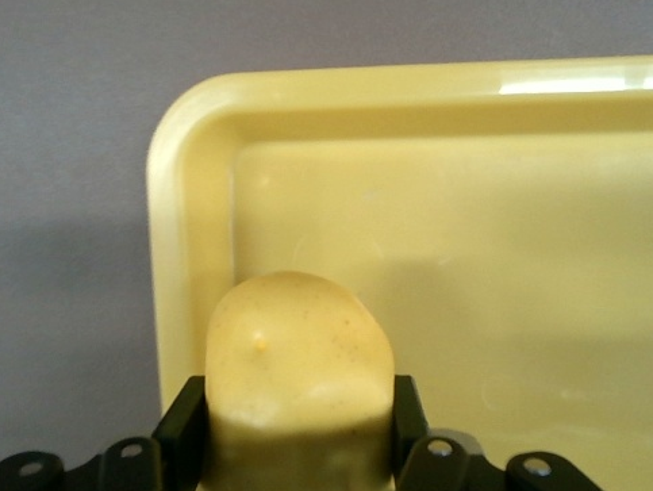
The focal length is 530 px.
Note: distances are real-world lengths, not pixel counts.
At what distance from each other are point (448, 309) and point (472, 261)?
23mm

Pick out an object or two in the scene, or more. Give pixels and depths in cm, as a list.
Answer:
- yellow-orange potato (294,344): 13.5 cm
- tray (546,249): 21.6 cm

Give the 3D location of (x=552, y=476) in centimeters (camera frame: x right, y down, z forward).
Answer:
(4.5, 4.6, 10.4)

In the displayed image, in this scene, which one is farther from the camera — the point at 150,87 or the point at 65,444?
the point at 65,444

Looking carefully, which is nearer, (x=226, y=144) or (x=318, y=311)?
(x=318, y=311)

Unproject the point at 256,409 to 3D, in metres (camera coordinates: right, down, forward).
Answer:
(-0.017, 0.040, 0.130)

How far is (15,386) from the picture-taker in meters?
0.250

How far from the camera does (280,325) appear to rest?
0.137 metres

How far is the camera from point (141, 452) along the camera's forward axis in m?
0.118

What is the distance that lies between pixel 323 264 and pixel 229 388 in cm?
10.2

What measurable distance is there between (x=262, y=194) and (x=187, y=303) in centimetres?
5.6

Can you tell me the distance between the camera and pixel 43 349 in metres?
0.246

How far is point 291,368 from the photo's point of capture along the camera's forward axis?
0.132 metres

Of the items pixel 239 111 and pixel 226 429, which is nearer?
pixel 226 429

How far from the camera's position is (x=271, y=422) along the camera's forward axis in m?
0.128

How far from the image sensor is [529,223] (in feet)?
0.707

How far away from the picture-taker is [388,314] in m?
0.228

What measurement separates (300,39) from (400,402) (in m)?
0.149
